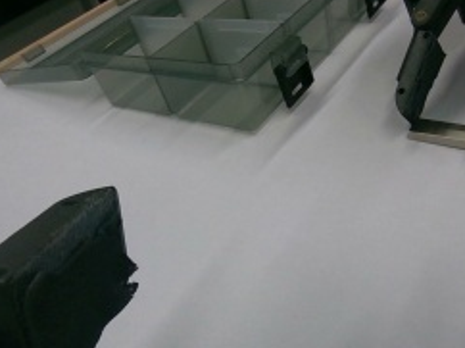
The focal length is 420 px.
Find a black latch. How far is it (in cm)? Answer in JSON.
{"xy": [294, 79], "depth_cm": 23.5}
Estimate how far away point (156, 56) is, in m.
0.237
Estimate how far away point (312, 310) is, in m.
0.153
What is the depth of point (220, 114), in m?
0.238
